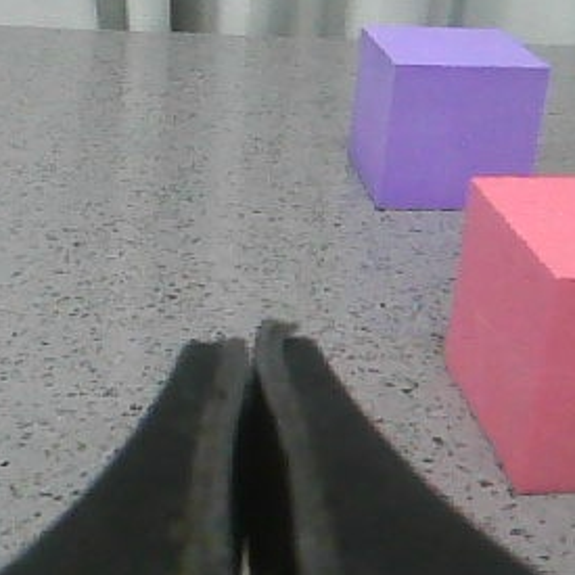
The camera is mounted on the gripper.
For a two-finger grasp, how wide is the purple cube at (446, 111) in centimetres? Tell me briefly.
=> The real-world width of the purple cube at (446, 111) is close to 7.9 cm.
Need depth of the purple cube at (446, 111) from the camera. Measure in centimetres. Tell me briefly.
=> The depth of the purple cube at (446, 111) is 39.0 cm.
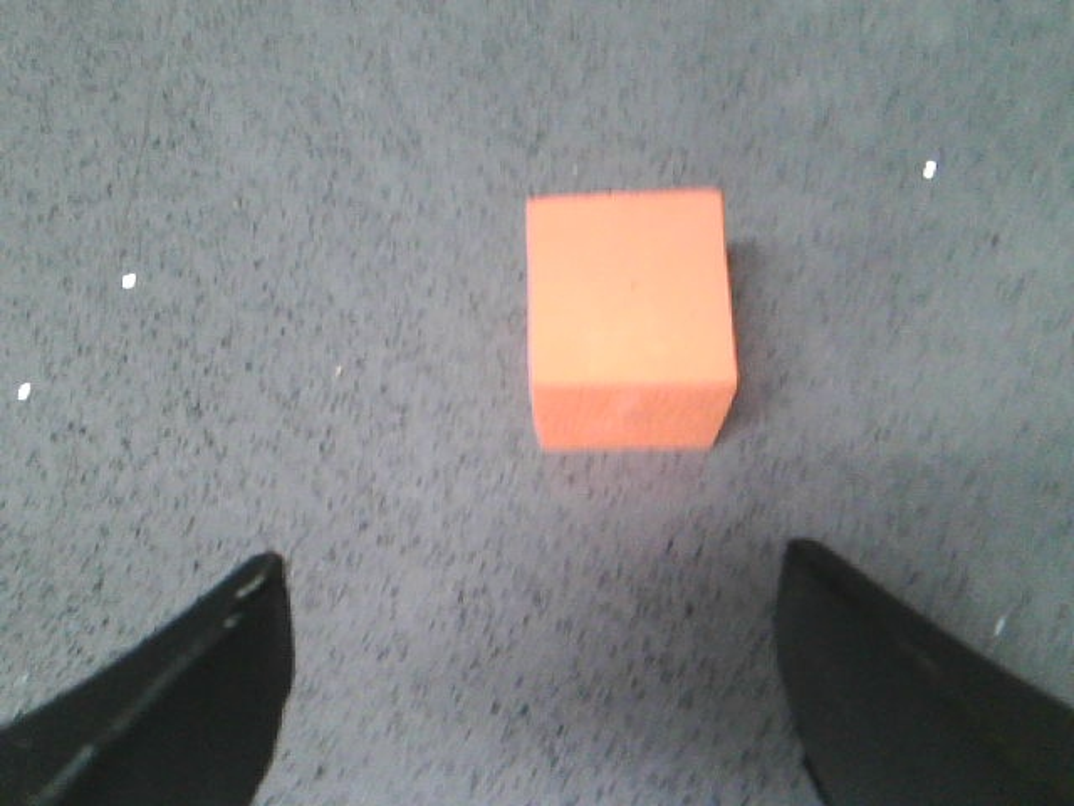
For a two-finger grasp, how wide is the orange cube at (631, 336) in centimetres? Tell me briefly.
=> The real-world width of the orange cube at (631, 336) is close to 5.8 cm.
Need depth of the orange cube at (631, 336) from the camera. Measure in centimetres. Tell me briefly.
=> The depth of the orange cube at (631, 336) is 23.7 cm.
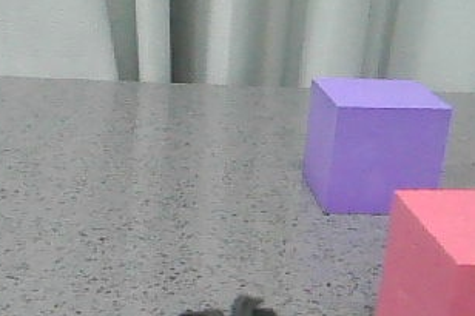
Need depth of the purple cube at (375, 133) from the camera. Measure in centimetres. Tell me briefly.
=> The depth of the purple cube at (375, 133) is 38.7 cm.
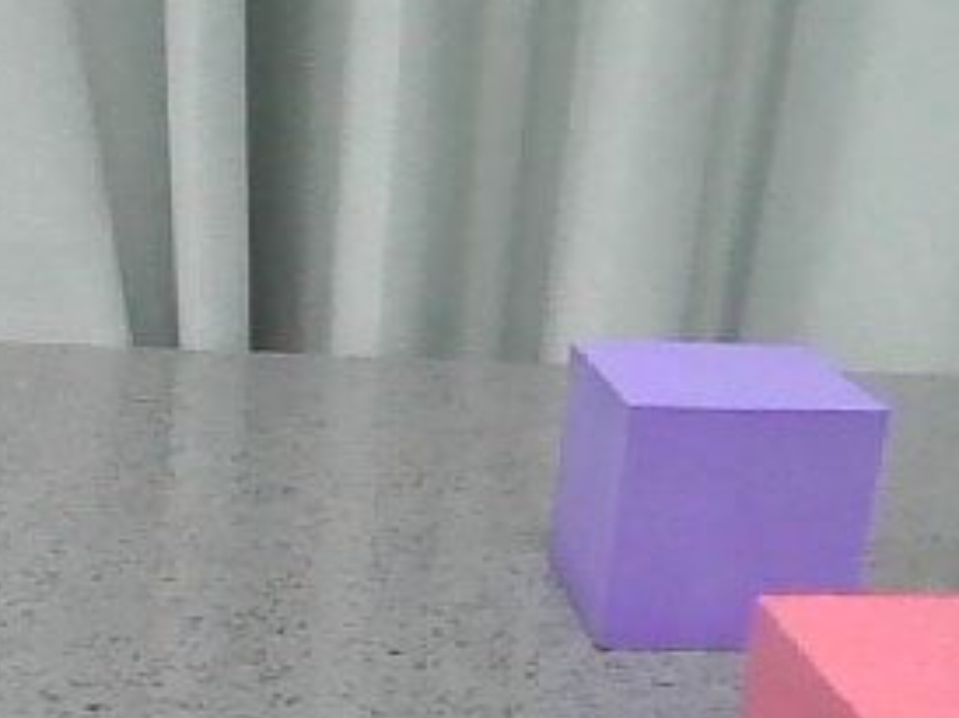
Need depth of the purple cube at (715, 467) from the camera. Measure in centimetres. Tell me briefly.
=> The depth of the purple cube at (715, 467) is 38.7 cm.
